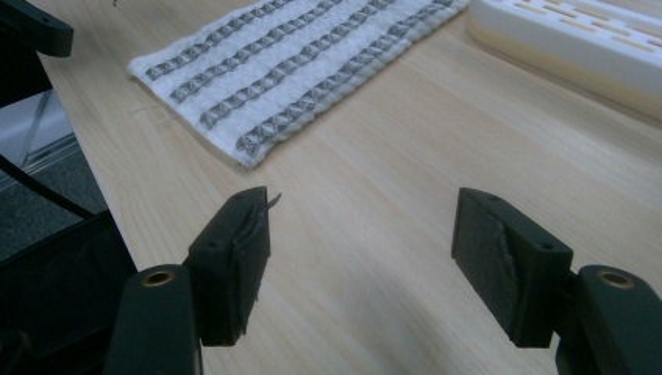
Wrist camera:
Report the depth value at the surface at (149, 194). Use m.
0.17 m.
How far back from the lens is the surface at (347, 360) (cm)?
12 cm.
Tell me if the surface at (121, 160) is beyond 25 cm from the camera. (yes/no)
No.
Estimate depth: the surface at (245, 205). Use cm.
9 cm.
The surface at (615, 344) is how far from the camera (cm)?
5 cm.
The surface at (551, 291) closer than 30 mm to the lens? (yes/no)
No.
